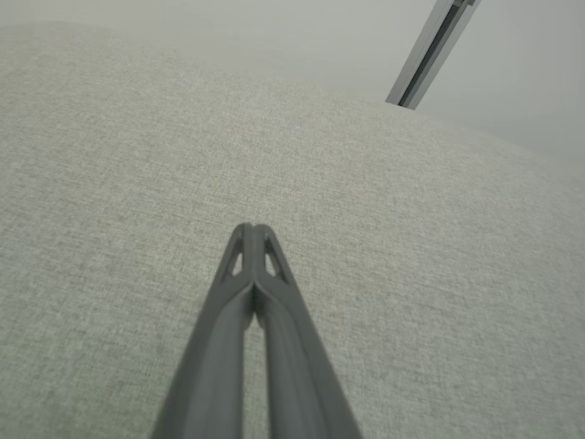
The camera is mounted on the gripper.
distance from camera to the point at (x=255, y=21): 60 centimetres
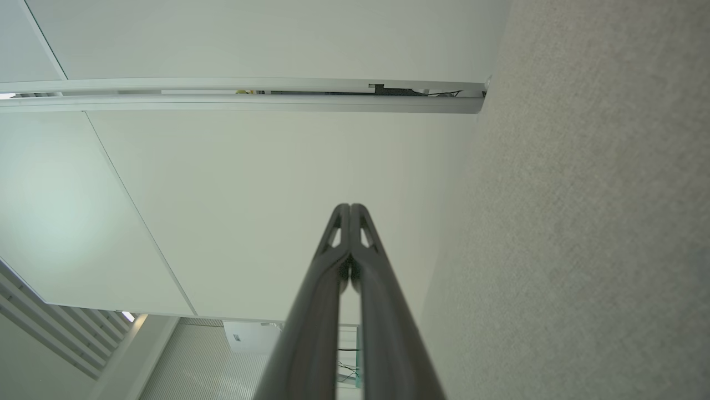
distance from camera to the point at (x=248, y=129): 73 centimetres
